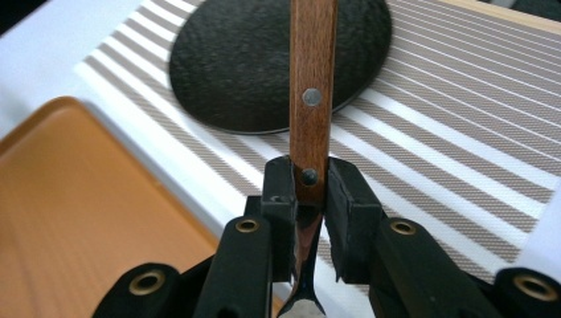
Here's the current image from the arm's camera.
- distance camera to point [197, 81]: 27 centimeters
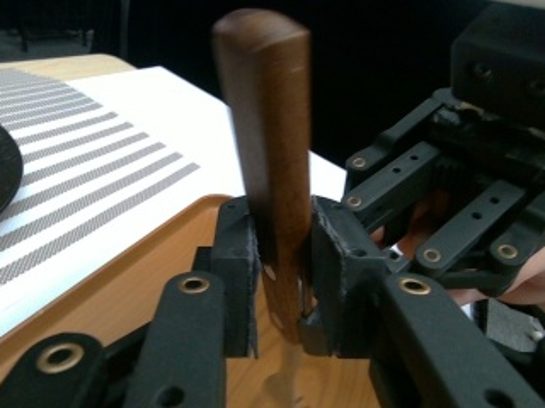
- distance camera to point [217, 196]: 33 centimeters
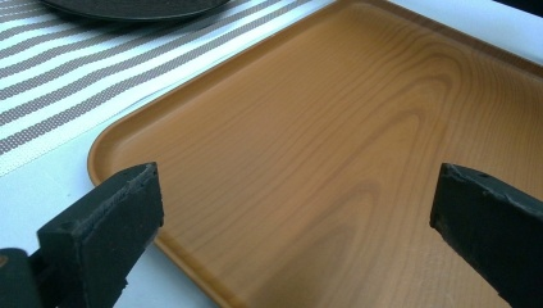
- distance camera to point [296, 261]: 14 centimeters
